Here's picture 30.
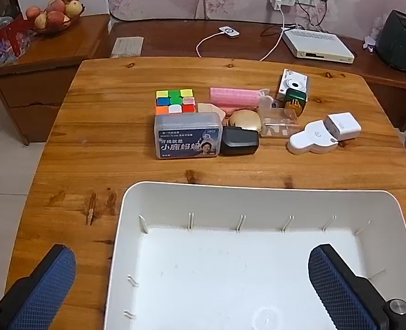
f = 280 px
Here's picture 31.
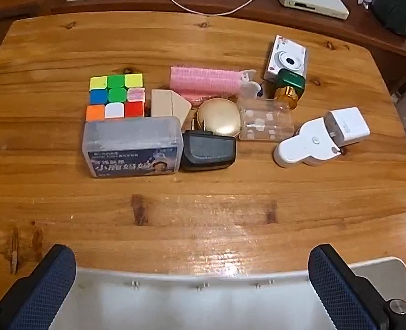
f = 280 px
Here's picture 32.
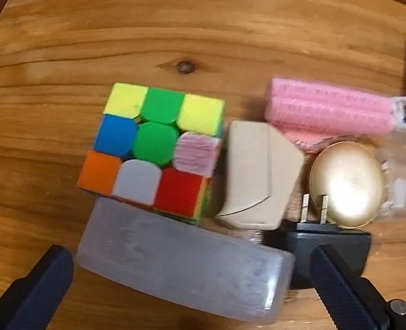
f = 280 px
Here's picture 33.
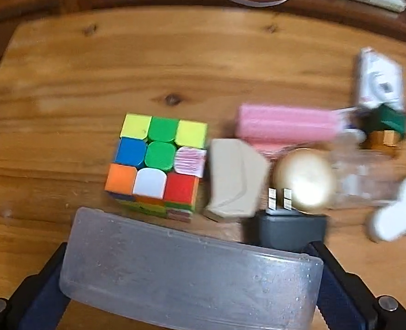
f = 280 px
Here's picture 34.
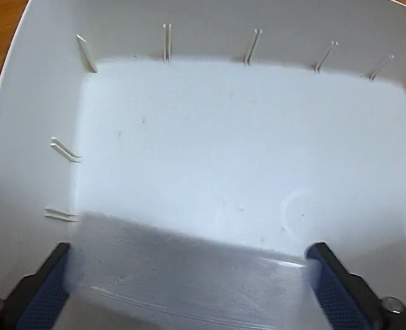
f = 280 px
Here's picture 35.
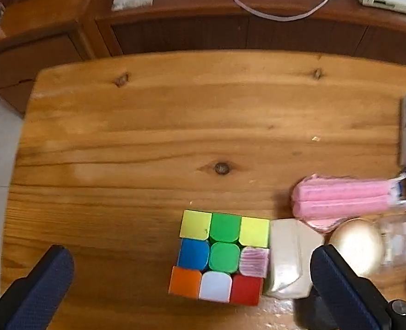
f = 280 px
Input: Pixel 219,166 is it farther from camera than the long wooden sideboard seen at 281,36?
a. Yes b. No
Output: b.
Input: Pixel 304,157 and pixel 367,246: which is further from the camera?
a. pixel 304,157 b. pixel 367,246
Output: a.
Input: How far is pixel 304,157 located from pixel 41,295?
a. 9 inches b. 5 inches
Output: a.
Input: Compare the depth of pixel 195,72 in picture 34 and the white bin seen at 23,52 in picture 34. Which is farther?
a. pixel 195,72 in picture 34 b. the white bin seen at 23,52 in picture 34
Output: a.
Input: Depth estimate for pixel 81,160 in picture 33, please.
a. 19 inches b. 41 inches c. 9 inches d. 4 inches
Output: c.
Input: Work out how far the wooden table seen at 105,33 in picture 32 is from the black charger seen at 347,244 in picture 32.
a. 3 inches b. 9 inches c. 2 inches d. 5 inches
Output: b.
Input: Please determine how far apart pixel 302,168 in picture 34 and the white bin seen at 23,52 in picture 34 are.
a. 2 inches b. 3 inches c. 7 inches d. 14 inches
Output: c.
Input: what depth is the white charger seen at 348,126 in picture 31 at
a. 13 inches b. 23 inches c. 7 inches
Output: a.
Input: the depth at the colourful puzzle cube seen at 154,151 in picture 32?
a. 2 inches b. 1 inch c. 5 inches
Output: c.
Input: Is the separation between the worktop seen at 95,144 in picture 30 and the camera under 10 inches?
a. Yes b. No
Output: b.
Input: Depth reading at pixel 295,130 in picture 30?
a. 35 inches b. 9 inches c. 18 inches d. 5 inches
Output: c.
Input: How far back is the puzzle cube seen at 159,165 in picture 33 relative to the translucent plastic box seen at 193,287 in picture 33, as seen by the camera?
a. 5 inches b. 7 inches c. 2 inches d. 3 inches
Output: d.
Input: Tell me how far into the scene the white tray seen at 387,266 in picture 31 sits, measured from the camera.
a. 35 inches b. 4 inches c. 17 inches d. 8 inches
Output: d.
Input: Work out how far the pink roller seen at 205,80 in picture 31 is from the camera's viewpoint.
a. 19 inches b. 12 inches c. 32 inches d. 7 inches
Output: b.
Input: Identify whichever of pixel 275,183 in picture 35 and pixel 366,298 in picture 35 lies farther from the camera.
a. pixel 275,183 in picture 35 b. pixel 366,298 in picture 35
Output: a.
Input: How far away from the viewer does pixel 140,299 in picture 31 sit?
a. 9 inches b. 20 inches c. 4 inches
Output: a.
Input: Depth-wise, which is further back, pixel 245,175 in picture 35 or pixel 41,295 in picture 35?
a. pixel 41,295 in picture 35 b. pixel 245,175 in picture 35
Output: b.
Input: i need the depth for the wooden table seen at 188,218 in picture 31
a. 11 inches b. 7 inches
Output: a.
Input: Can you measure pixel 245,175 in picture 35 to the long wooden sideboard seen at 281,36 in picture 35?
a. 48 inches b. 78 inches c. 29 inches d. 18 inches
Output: c.
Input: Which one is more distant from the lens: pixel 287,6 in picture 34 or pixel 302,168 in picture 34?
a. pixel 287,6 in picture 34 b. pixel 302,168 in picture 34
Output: b.
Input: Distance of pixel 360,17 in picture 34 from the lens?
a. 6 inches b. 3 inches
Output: a.
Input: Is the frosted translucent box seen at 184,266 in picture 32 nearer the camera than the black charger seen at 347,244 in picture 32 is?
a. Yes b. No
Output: a.
